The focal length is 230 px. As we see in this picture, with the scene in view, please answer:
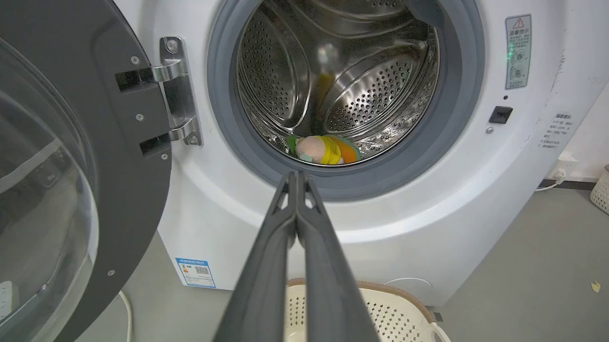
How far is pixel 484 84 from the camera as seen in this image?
273 millimetres

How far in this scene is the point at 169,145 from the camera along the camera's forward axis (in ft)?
0.955

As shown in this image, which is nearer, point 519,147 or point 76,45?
point 76,45

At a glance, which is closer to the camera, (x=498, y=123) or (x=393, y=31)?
(x=498, y=123)

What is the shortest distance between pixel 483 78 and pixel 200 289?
0.679 m

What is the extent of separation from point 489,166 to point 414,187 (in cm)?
10.5

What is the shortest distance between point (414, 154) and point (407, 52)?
1.286 ft

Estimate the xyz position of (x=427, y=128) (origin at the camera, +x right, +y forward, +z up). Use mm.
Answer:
(189, 344, 55)

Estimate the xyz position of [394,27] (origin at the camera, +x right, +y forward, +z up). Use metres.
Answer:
(0.236, 0.578, 0.347)

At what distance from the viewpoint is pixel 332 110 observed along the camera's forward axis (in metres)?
0.707

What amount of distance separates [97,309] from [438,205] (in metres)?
0.491

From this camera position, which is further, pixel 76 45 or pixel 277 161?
pixel 277 161

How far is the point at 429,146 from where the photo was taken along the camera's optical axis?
0.326 metres

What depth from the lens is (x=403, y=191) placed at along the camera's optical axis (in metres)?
0.367

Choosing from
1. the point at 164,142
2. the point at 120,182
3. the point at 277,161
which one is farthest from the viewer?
the point at 277,161

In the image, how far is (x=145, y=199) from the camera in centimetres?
28.5

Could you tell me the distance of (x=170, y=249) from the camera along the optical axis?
0.462 metres

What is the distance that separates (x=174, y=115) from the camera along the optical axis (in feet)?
1.030

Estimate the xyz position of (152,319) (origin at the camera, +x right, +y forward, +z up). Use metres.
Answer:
(-0.327, 0.503, -0.344)

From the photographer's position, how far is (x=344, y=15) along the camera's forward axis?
0.571 m

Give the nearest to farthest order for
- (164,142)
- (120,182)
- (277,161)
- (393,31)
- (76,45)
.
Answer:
(76,45) < (120,182) < (164,142) < (277,161) < (393,31)

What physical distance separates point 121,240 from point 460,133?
451mm

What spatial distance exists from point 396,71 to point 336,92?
17.1 cm
